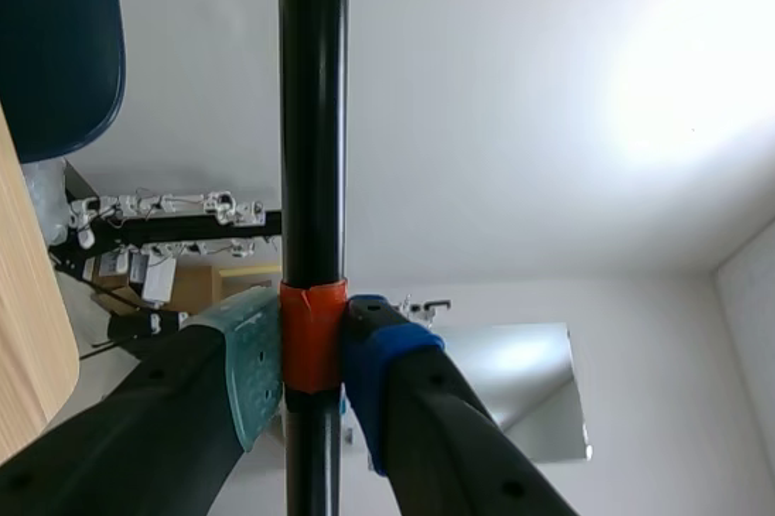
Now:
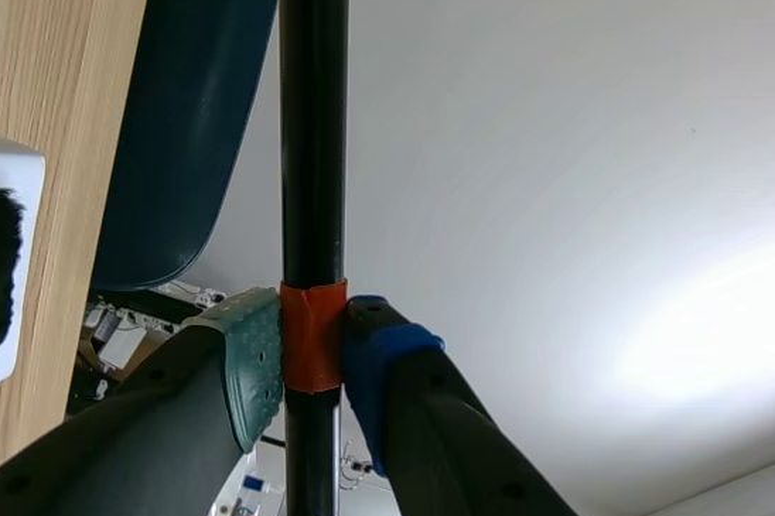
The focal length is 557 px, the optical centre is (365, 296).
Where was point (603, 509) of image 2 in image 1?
[676, 275]
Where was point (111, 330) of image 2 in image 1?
[143, 269]
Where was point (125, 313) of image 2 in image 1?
[149, 248]
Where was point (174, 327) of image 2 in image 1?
[199, 244]
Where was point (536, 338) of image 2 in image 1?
[553, 117]
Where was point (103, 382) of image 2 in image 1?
[155, 316]
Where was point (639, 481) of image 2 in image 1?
[706, 232]
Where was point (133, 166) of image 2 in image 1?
[0, 13]
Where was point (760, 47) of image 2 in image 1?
out of view
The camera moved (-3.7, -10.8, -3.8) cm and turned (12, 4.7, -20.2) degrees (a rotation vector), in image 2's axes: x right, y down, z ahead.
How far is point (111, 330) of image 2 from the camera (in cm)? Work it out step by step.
In image 1: (143, 269)
Lens distortion: small
Without the rotation = (143, 269) rotated by (-12, -4.7, 20.2) degrees = (93, 299)
Parallax in y = 299 - 330 = -31 px
Pixels from centre = 299 - 296 = 3 px
Depth = (focal length × move down - pixels from centre × move ahead) / parallax = (557 × (-10.8) - 3 × (-3.8)) / (-31) = (-6015.6 - (-11.4)) / (-31) = -6004.2 / (-31) = 193.7 cm
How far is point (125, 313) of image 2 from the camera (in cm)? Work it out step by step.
In image 1: (149, 248)
Lens distortion: small
Without the rotation = (149, 248) rotated by (-12, -4.7, 20.2) degrees = (108, 281)
Parallax in y = 281 - 313 = -32 px
Pixels from centre = 281 - 296 = -15 px
Depth = (focal length × move down - pixels from centre × move ahead) / parallax = (557 × (-10.8) - (-15) × (-3.8)) / (-32) = (-6015.6 - 57) / (-32) = -6072.6 / (-32) = 189.8 cm
